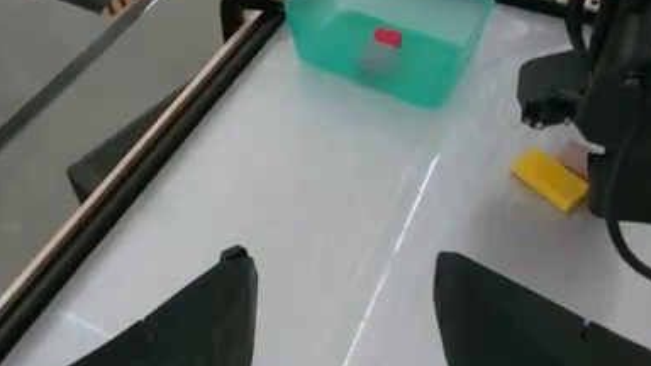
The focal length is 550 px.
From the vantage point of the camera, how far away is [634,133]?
1.020ft

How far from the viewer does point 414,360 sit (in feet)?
1.294

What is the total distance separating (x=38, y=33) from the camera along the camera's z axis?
198.6 cm

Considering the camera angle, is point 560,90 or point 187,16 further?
point 187,16

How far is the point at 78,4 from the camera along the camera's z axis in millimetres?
2075

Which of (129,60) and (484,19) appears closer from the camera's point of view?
(484,19)

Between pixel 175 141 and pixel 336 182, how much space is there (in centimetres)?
15.9

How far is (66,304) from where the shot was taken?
16.61 inches

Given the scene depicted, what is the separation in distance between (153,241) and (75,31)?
182.4 cm

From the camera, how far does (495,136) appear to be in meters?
0.522

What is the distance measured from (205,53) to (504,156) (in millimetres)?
1549

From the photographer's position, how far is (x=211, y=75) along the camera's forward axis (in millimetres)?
566

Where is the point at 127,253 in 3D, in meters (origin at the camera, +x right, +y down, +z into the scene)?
(-0.165, 0.058, 0.449)

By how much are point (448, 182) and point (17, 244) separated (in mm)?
1353

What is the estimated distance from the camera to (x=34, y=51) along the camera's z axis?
1.926 metres

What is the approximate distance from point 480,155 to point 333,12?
0.239 meters

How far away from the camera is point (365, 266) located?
440 millimetres

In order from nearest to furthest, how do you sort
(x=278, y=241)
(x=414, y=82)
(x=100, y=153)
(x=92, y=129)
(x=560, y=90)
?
1. (x=560, y=90)
2. (x=278, y=241)
3. (x=414, y=82)
4. (x=100, y=153)
5. (x=92, y=129)

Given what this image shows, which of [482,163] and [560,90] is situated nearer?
[560,90]

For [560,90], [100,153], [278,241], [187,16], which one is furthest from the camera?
[187,16]

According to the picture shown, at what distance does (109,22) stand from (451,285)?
7.123 feet

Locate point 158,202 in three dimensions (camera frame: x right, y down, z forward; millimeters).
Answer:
(-148, 17, 480)

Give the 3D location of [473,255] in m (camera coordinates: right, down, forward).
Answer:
(0.118, 0.057, 0.445)
